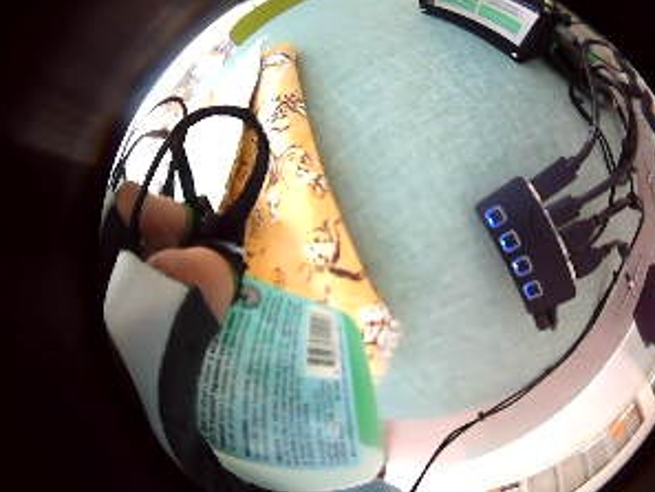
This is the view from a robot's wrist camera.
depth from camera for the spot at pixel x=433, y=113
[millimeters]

95 mm

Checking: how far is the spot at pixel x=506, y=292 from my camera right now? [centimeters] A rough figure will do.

9 cm

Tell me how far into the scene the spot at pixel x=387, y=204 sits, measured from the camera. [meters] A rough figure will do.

0.13 m

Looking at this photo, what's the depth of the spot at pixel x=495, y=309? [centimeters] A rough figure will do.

10 cm

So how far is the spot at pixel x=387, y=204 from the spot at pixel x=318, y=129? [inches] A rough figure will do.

4 in

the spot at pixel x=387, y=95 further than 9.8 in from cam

no

